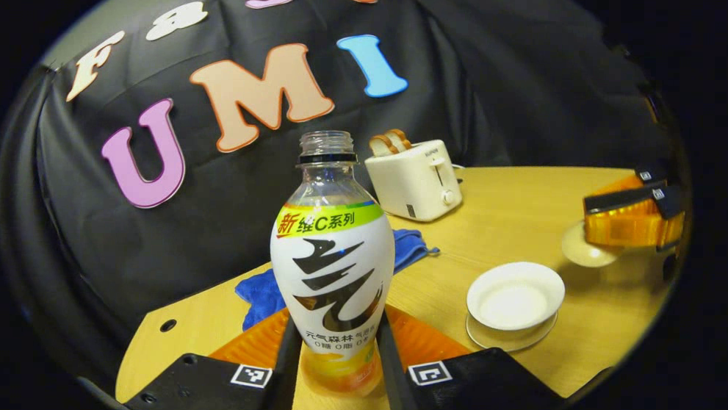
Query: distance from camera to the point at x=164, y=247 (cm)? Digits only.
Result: 47.5
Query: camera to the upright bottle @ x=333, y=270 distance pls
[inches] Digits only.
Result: 3.0
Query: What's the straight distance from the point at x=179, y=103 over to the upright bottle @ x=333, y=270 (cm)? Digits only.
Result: 72.0
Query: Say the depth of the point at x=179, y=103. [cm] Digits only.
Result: 45.3
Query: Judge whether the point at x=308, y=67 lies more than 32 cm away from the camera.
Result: yes
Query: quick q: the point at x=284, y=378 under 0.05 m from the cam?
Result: no
